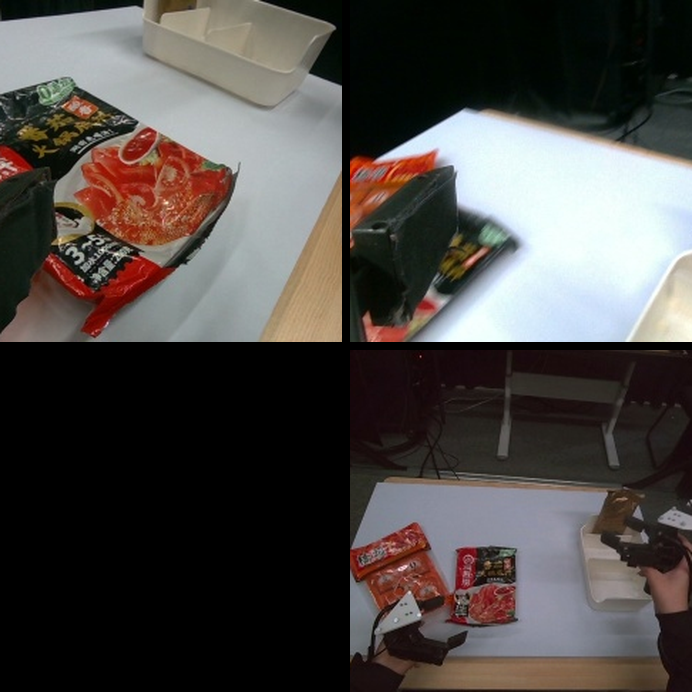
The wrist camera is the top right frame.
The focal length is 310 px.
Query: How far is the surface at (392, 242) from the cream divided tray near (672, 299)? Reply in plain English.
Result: 27.1 centimeters
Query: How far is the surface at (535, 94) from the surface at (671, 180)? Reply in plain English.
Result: 137.9 centimeters
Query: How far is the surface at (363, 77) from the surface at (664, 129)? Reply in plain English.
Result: 142.9 centimeters
